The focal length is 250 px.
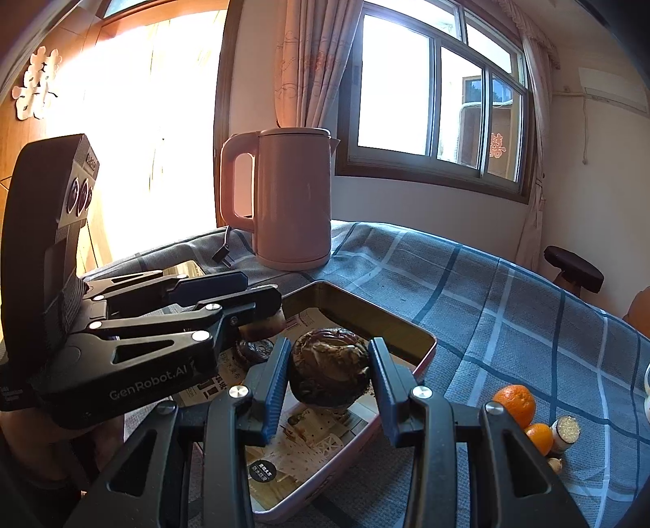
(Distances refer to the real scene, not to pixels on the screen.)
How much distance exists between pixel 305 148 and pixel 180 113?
1197 millimetres

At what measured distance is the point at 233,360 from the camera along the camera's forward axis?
22.0 centimetres

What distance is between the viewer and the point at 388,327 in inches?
9.31

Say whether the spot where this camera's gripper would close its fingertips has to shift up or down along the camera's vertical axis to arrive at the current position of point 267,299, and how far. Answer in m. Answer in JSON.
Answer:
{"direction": "up", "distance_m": 0.025}

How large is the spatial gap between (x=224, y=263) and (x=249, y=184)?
67.9 centimetres

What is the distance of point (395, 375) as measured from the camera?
8.8 cm

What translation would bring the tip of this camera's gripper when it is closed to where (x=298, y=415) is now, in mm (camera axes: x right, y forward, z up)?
(-25, 50, -73)

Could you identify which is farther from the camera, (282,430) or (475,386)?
(475,386)

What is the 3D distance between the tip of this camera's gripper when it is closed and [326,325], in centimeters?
15.4

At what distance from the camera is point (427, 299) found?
33.8 centimetres

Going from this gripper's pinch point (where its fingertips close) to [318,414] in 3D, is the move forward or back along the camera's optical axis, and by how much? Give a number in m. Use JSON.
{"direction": "forward", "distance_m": 0.052}

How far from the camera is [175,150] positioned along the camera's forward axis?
1.016 metres

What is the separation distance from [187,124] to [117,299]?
1339 millimetres

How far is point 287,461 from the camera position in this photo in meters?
0.142

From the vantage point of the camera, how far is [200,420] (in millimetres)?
65

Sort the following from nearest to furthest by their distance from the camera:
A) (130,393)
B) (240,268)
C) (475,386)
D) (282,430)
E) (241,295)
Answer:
(130,393)
(241,295)
(282,430)
(475,386)
(240,268)

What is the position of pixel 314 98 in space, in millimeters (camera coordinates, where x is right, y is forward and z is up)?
(-52, 801, 722)

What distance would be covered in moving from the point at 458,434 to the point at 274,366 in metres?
0.073

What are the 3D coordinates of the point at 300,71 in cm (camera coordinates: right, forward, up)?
(-11.0, 73.4, 83.1)

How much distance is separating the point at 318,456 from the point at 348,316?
15.5cm

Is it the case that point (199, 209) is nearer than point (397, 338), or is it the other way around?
point (397, 338)

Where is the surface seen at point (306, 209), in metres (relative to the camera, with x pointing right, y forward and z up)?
(-0.034, 0.383, 0.111)

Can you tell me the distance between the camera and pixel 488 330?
0.273m

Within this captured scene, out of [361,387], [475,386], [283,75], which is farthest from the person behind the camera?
[283,75]

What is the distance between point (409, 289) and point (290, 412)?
0.828 feet

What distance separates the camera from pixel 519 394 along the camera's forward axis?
0.493 ft
